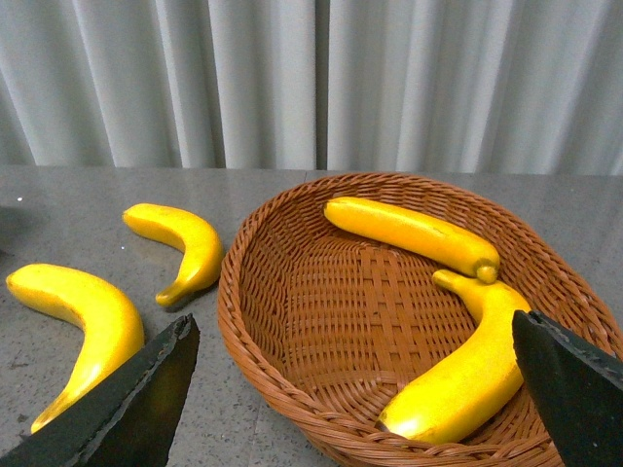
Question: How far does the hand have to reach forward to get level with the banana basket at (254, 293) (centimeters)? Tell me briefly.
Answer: 16.3 cm.

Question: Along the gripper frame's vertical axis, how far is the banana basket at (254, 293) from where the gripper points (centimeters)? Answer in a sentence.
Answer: Move the gripper 11.8 cm down.

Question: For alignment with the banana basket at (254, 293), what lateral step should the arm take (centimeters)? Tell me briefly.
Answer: About 5.3 cm to the left, I think.

